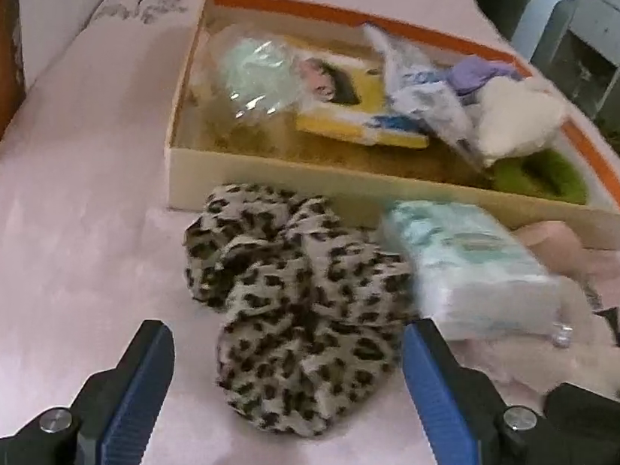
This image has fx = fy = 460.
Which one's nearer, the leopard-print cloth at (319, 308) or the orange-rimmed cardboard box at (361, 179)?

the leopard-print cloth

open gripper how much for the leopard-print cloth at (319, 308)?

about 9.1 cm

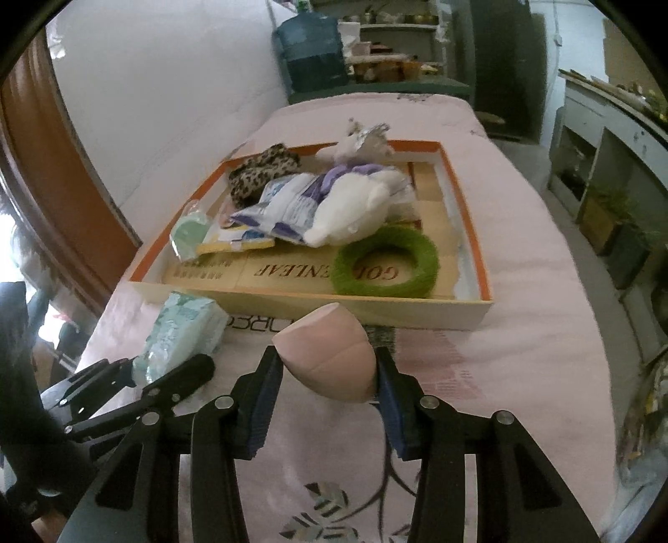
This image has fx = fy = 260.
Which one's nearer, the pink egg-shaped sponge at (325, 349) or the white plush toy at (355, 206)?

the pink egg-shaped sponge

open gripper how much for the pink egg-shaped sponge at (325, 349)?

about 3.4 cm

